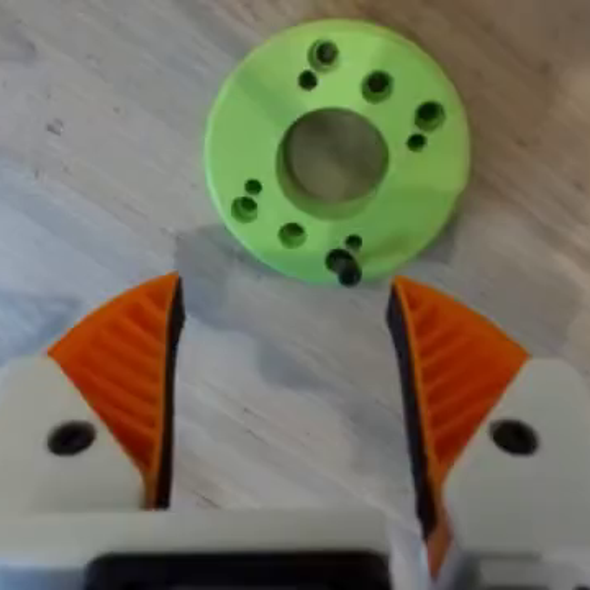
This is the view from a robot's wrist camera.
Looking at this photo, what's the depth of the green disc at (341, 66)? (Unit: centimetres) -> 18.7 cm.
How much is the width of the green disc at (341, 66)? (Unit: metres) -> 0.087 m.
